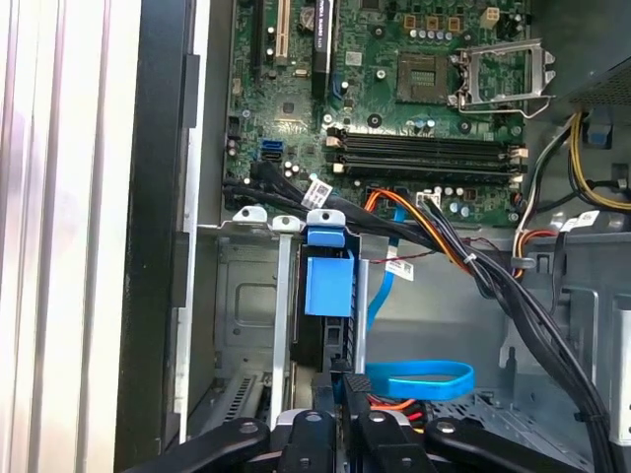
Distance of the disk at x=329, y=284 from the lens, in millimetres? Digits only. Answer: 176
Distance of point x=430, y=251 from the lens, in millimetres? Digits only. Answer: 283
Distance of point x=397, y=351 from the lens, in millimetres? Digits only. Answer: 336
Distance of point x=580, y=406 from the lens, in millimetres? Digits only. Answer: 207
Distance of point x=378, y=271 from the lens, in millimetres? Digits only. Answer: 325
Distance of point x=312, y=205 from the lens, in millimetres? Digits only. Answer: 252
